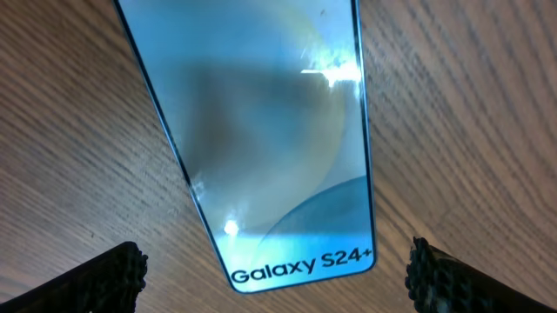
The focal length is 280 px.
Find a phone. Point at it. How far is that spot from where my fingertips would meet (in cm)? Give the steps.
Where the fingertips would meet: at (276, 257), depth: about 9.5 cm
Phone: at (250, 62), depth: about 10.3 cm
Ahead = object depth - fingertip depth = 10.3 - 9.5 = 0.8 cm
Right of the fingertips: about -1.0 cm
Down from the fingertips: about -6.8 cm
Distance = sqrt(ahead^2 + right^2 + down^2) = sqrt(0.8^2 + (-1.0)^2 + (-6.8)^2) = 6.9 cm
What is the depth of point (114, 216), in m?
0.130
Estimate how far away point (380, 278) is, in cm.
15.8
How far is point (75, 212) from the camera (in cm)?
12.8
